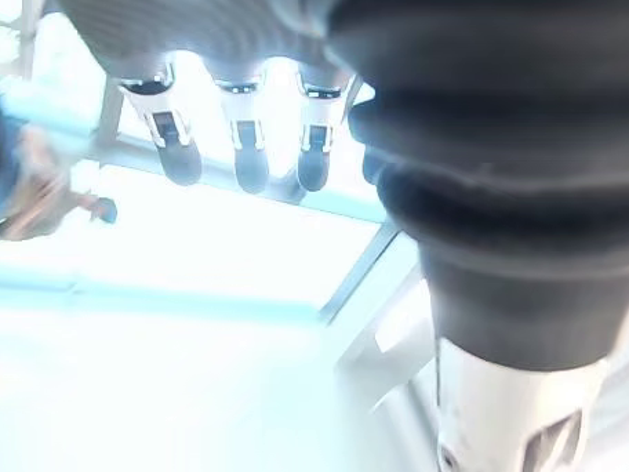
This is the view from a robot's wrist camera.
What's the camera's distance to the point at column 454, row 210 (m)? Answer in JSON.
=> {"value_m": 0.075}
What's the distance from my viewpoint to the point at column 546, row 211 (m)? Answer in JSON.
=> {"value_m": 0.066}
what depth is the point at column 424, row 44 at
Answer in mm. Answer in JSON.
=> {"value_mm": 60}
